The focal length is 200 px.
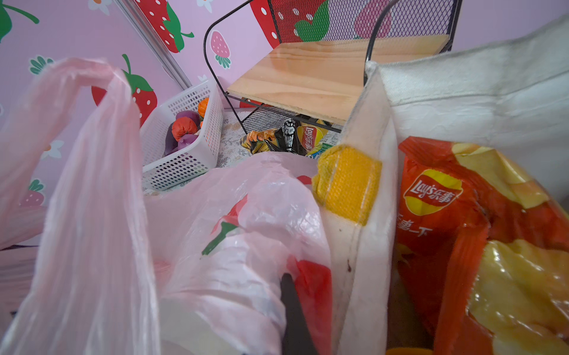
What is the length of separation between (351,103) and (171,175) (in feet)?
1.50

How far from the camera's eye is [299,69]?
0.982ft

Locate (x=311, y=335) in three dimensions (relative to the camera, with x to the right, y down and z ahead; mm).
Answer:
(12, 59, 77)

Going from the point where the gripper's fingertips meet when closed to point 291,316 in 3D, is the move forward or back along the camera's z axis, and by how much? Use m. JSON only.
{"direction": "back", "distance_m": 0.027}

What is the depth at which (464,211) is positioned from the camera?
138mm

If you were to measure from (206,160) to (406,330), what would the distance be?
0.45m

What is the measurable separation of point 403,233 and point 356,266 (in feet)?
0.34

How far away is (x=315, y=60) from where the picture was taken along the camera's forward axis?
11.69 inches

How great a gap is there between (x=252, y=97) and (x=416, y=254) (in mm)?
275

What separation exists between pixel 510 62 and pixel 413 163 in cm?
6.3

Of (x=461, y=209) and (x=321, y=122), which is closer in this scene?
(x=461, y=209)

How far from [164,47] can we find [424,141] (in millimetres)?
814

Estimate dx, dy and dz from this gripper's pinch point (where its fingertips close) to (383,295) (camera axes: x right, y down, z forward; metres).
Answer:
(0.052, 0.007, 0.004)

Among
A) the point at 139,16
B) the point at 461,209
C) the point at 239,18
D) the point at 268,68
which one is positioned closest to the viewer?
the point at 461,209

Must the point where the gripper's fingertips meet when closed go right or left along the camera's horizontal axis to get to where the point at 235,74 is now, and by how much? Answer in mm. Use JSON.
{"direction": "left", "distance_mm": 141}

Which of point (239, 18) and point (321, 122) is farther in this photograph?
point (239, 18)

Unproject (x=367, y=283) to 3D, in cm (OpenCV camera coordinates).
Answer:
(4.0, 4.9, 9.4)

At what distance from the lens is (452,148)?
0.12 metres

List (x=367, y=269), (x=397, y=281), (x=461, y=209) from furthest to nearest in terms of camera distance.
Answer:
1. (x=397, y=281)
2. (x=461, y=209)
3. (x=367, y=269)

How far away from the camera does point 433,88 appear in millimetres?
122

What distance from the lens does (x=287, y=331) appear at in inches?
2.46

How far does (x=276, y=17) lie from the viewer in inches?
17.00

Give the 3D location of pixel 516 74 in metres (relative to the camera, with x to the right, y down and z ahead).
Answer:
(0.122, -0.048, 0.103)

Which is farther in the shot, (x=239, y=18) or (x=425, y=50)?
(x=239, y=18)

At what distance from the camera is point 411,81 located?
0.12m

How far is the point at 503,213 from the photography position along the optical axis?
11.7 centimetres

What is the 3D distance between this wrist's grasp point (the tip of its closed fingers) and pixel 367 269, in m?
0.04
